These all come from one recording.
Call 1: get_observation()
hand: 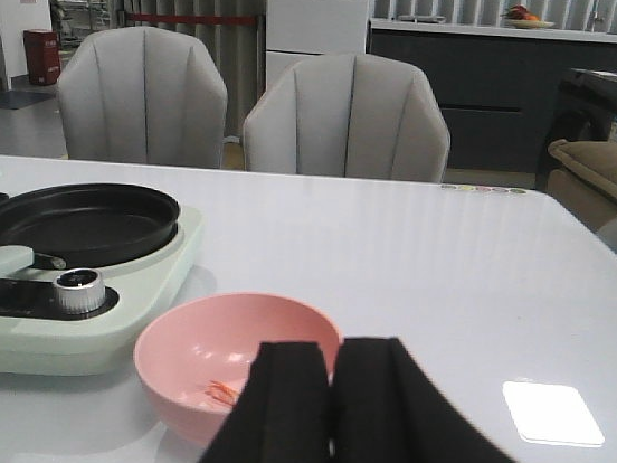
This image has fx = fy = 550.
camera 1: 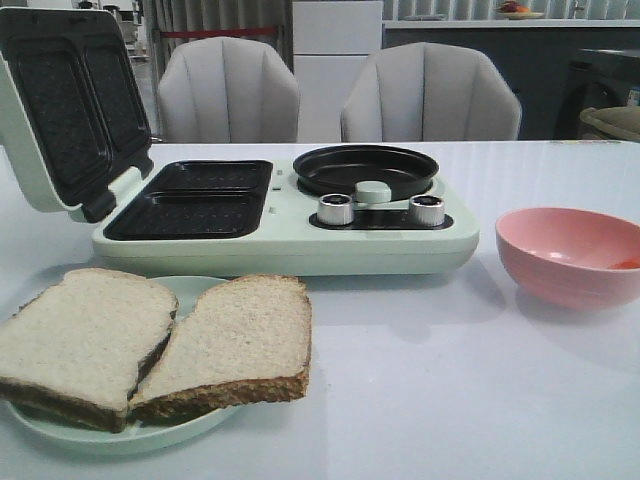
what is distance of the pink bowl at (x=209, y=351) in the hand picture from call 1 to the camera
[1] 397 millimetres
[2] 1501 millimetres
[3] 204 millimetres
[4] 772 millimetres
1

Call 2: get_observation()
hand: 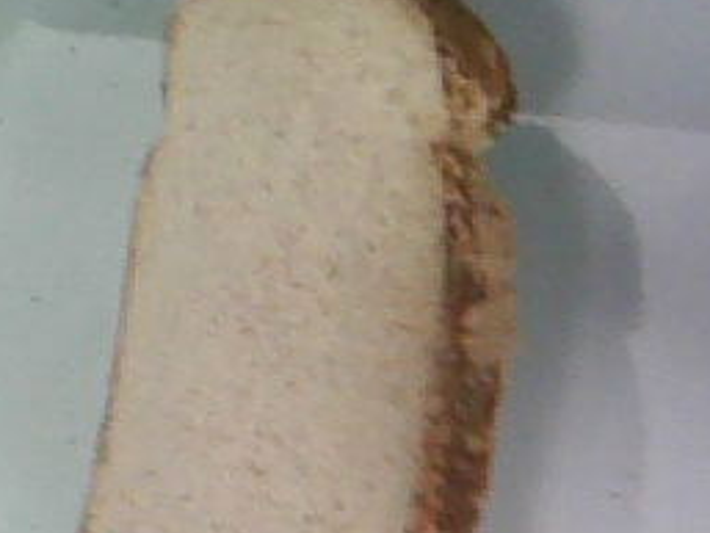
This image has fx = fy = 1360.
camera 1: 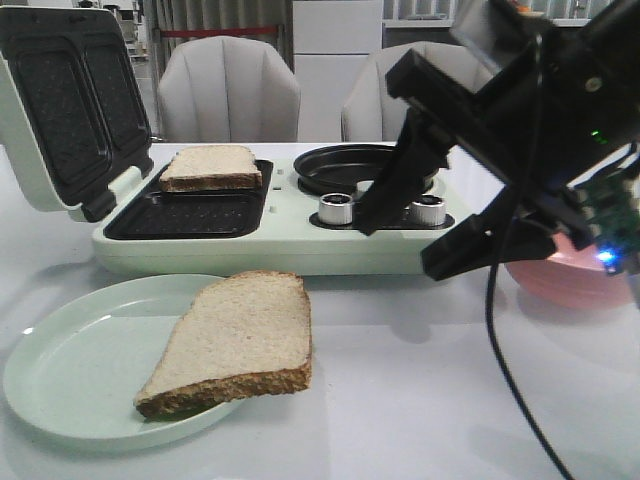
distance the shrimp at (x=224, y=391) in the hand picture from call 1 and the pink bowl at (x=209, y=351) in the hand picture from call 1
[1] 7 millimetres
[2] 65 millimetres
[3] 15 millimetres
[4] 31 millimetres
4

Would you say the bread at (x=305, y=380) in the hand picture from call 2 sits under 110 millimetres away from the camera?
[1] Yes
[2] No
2

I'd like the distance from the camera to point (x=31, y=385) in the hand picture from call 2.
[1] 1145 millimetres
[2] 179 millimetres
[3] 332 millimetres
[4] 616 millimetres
3

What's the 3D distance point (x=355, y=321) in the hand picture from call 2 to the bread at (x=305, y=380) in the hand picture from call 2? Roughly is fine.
16 millimetres

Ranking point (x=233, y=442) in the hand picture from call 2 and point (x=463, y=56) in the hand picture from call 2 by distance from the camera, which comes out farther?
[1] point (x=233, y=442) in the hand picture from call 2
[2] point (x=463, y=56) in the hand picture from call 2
1

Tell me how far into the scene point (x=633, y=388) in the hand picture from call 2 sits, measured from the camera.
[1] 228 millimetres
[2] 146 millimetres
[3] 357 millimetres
1

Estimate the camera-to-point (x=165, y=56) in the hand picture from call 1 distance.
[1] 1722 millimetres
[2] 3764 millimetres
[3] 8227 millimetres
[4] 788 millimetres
1

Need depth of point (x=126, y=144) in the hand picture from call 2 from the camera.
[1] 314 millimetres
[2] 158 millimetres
1

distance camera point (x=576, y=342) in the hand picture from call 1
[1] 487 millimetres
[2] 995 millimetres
1

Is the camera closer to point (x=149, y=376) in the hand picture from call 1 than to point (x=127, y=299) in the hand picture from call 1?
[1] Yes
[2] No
1

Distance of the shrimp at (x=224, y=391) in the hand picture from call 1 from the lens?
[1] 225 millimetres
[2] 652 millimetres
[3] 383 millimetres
3

